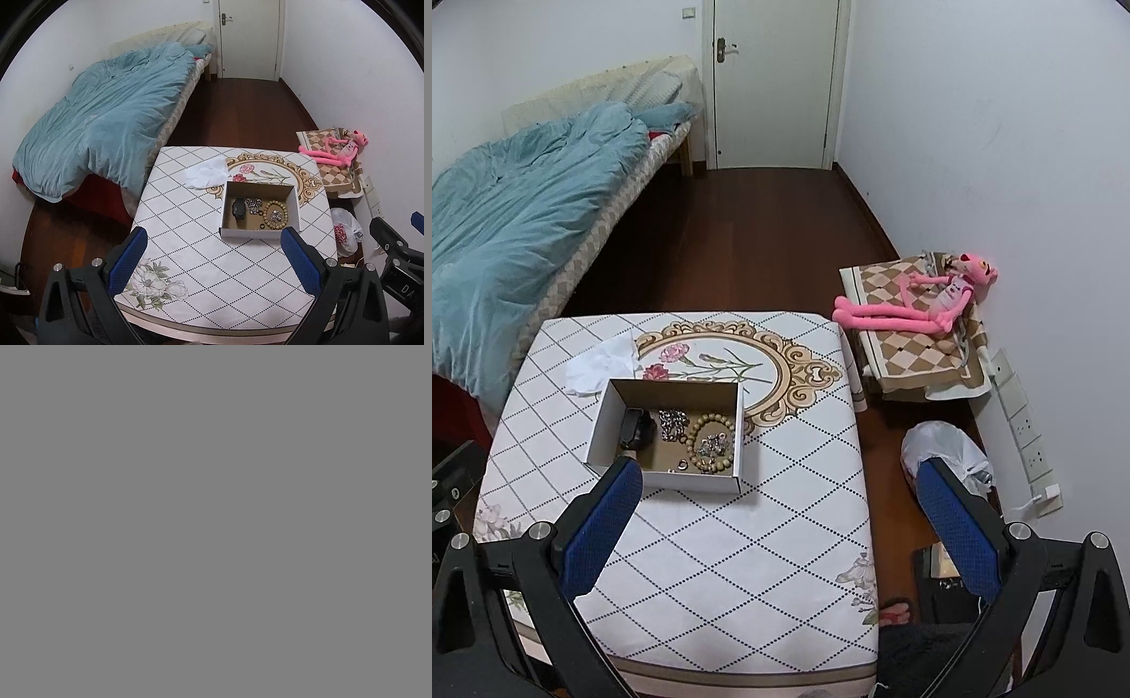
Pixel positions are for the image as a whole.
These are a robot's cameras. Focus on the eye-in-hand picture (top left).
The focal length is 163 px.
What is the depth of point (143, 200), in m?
0.442
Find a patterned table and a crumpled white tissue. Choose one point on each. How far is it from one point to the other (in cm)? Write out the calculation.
Patterned table: at (201, 247), depth: about 36.1 cm
Crumpled white tissue: at (207, 173), depth: about 47.8 cm
Gap across the image: about 18.0 cm
Depth gap = 47.8 - 36.1 = 11.7 cm
Total distance = sqrt(gap across the image^2 + depth gap^2) = sqrt(18.0^2 + 11.7^2) = 21.5 cm
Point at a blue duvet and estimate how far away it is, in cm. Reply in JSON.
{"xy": [106, 119], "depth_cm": 42.3}
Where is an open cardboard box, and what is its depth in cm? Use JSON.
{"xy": [261, 187], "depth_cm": 38.6}
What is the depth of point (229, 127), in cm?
130.7
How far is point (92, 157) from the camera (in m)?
0.374
